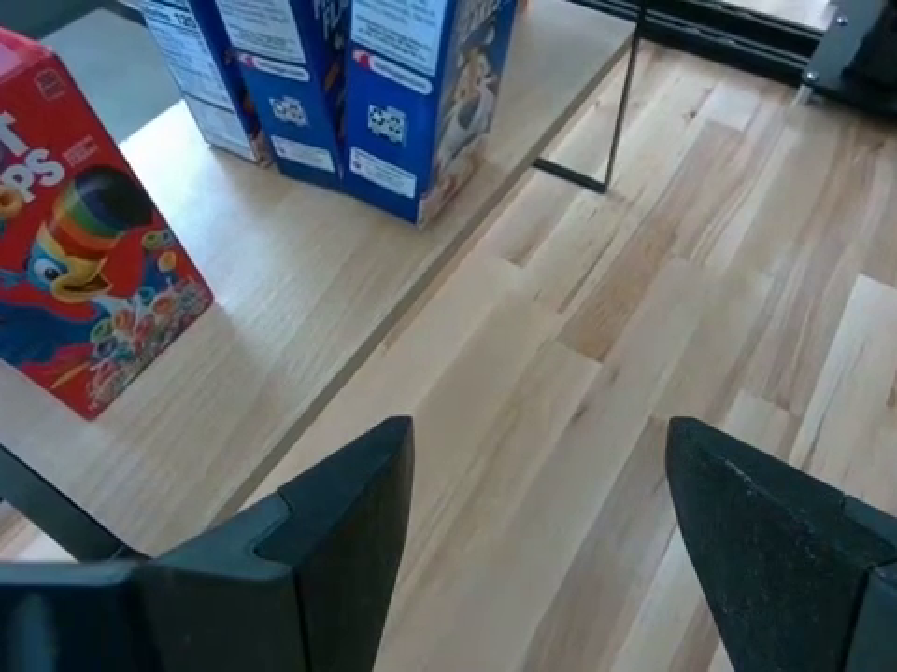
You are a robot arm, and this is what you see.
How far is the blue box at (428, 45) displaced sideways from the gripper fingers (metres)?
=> 0.035 m left
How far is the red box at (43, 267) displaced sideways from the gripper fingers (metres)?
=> 0.158 m left
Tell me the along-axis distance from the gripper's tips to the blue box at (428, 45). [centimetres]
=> About 15.0 cm
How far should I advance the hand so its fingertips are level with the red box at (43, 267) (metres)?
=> About 0.096 m
